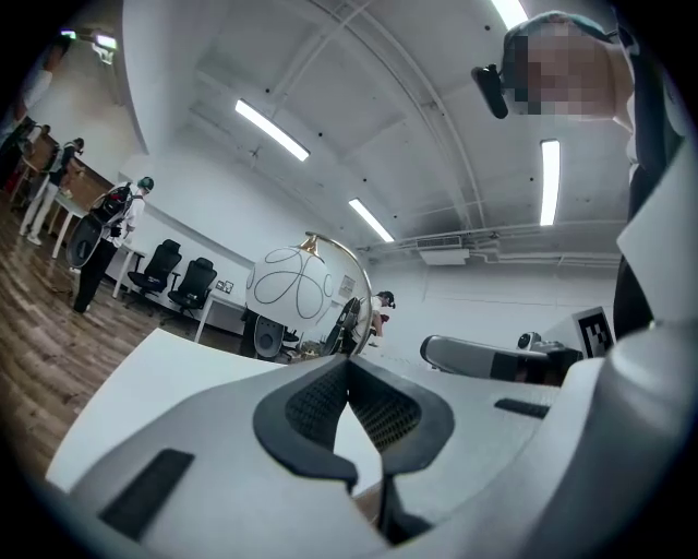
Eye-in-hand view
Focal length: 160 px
Checking the point at (203, 319) against the point at (245, 170), the farther from the camera turns out to be the point at (245, 170).
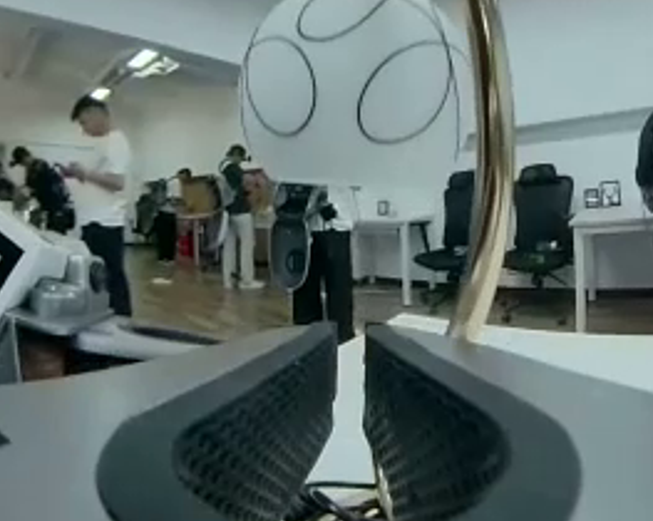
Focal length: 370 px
Checking the point at (651, 1) against the point at (477, 418), the farther from the camera turns out to be the point at (651, 1).
